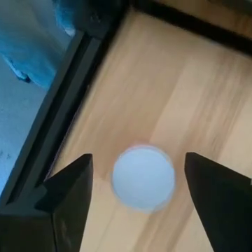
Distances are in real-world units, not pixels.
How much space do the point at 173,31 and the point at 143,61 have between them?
0.028 metres

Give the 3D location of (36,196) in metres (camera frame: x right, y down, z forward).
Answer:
(-0.026, 0.020, 0.064)

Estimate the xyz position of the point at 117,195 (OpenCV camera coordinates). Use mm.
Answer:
(-3, 29, 93)

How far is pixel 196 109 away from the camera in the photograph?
0.151 metres

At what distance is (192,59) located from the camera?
151 mm

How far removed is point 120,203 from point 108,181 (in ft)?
0.058

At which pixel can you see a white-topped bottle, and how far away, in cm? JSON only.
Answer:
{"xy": [143, 177], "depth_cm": 9.3}

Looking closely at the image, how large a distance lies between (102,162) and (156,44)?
0.290 ft

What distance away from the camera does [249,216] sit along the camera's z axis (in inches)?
2.50

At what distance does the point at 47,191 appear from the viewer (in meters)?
0.067

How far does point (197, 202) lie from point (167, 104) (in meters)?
0.074

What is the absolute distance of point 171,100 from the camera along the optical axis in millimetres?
152

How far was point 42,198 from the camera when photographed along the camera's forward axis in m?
0.063

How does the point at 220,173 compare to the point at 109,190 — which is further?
the point at 109,190

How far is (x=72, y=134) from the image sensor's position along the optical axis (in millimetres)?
157

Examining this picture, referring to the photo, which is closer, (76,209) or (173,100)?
(76,209)

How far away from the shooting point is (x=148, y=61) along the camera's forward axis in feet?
0.502
